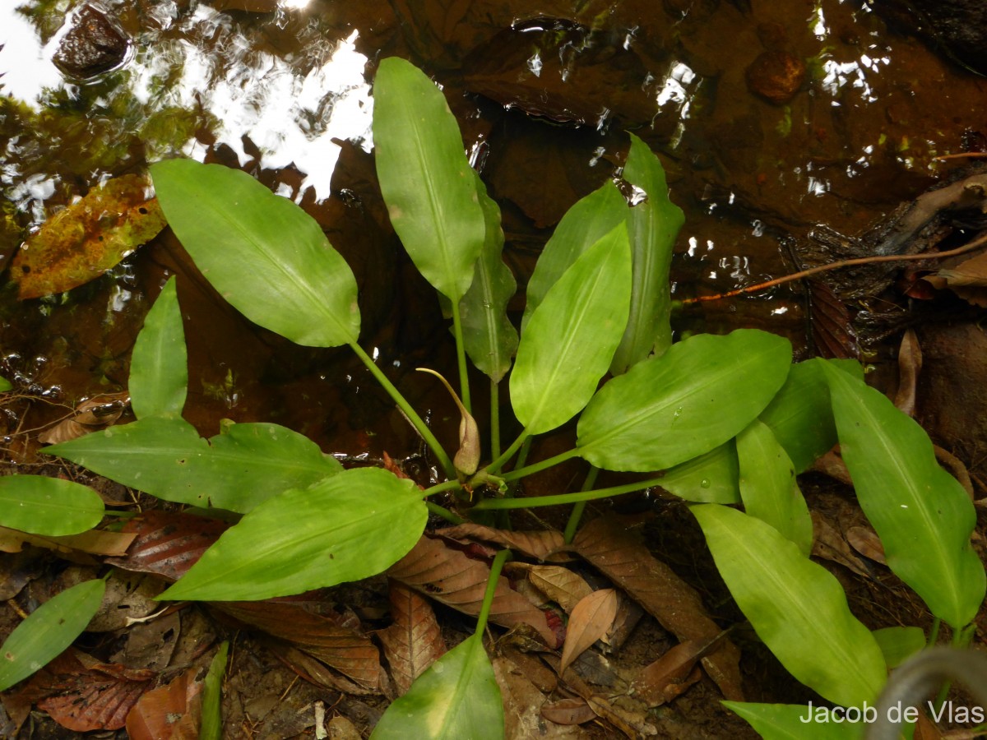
the depth at the lanceolate green leaf at pixel (201, 462)? No need to be exact.
12 inches
Distance from camera: which is greater, the dry brown leaf at pixel (660, 594) or the dark rock at pixel (776, 76)?
The dark rock
How far away from the viewer does point (320, 544) sit? No need to be exact.
12 inches
